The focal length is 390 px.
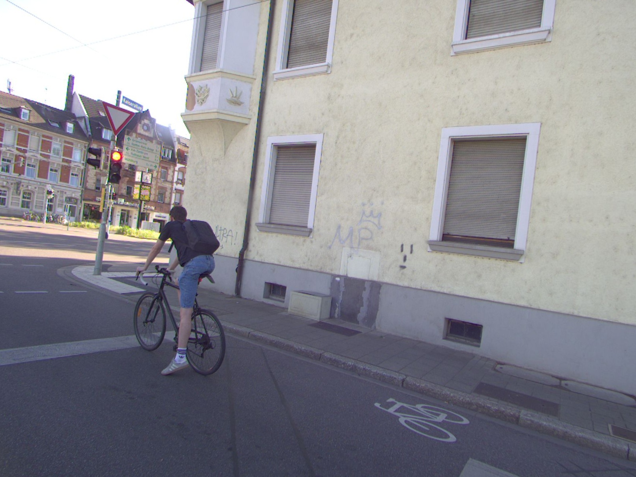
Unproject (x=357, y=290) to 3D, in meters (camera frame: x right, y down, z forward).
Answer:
(0.77, 0.96, 7.40)

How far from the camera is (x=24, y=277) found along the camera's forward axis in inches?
354

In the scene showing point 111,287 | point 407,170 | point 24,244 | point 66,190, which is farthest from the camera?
point 66,190

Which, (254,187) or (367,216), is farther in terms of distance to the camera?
(254,187)

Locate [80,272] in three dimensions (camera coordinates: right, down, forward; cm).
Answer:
(-635, 87, 1080)

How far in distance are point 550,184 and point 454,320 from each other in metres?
2.50

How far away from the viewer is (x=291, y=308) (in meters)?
7.70

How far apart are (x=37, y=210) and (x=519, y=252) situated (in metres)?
60.4

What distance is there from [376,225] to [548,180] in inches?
114

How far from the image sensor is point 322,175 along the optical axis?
26.7 ft

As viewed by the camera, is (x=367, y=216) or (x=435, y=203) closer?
(x=435, y=203)

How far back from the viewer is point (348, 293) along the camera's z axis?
24.6ft

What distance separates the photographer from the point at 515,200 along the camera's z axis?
6.20m

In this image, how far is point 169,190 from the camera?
67.2 metres

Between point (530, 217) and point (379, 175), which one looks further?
point (379, 175)

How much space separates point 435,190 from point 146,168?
813cm

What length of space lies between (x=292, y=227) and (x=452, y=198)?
340cm

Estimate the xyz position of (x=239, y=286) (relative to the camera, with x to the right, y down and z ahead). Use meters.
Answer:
(-1.77, 1.06, 8.99)

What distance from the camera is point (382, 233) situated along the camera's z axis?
730 centimetres

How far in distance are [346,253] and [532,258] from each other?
328 centimetres

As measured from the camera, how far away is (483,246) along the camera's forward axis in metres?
6.40

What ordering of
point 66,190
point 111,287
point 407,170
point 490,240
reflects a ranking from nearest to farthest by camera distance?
1. point 490,240
2. point 407,170
3. point 111,287
4. point 66,190

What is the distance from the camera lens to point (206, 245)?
13.9 feet
